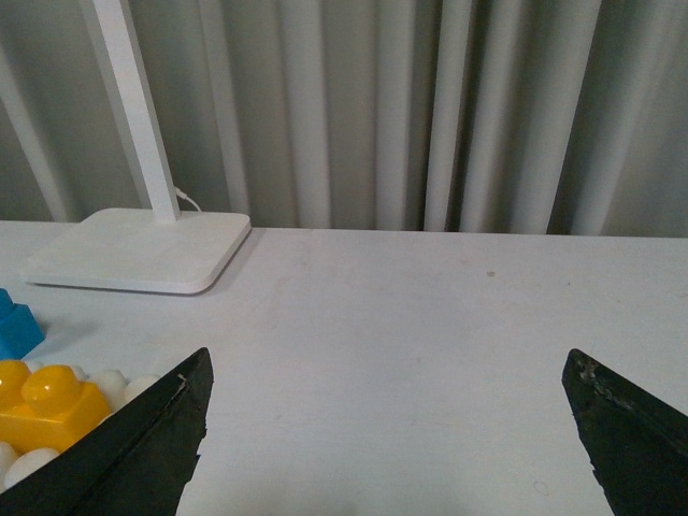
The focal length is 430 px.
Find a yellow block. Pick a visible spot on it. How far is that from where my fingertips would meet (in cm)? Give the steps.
Where the fingertips would meet: at (378, 359), depth ≈ 10.0 cm
Yellow block: at (51, 409), depth ≈ 22.6 cm
Ahead = object depth - fingertip depth = 22.6 - 10.0 = 12.6 cm
Right of the fingertips ≈ -16.4 cm
Down from the fingertips ≈ 5.5 cm
Total distance = √(ahead² + right² + down²) = √(12.6² + (-16.4)² + 5.5²) = 21.4 cm
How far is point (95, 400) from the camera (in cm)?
24.6
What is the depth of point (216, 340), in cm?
37.1
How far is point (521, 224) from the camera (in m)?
0.546
